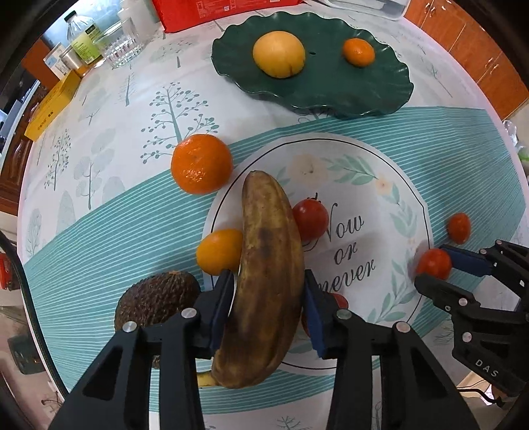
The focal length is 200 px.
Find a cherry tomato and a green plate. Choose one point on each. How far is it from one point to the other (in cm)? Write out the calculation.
Cherry tomato: at (311, 215), depth ≈ 12.9 cm
Green plate: at (379, 88), depth ≈ 16.3 cm
Gap in the image plane ≈ 17.7 cm
Depth gap = 16.3 - 12.9 = 3.4 cm
Distance = sqrt(gap in the image plane^2 + depth gap^2) = sqrt(17.7^2 + 3.4^2) = 18.0 cm
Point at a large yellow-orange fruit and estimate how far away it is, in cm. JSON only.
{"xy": [278, 53], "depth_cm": 13.7}
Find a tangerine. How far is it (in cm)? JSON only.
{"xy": [201, 161], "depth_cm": 12.7}
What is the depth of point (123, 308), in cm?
9.2
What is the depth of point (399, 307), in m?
0.13
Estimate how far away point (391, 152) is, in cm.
15.8
